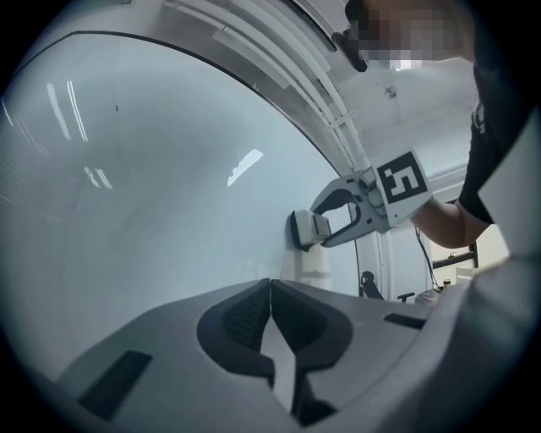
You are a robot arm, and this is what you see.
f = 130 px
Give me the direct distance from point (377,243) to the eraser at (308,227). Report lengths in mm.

Around 2036mm.

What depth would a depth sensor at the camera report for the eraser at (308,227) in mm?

Around 186mm.

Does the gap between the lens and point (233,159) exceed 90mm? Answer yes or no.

Yes.

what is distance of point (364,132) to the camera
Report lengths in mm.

Around 1827mm.

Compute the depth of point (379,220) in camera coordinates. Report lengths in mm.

Around 152mm.

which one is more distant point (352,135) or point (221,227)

Point (352,135).

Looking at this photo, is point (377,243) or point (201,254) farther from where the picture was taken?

Point (377,243).

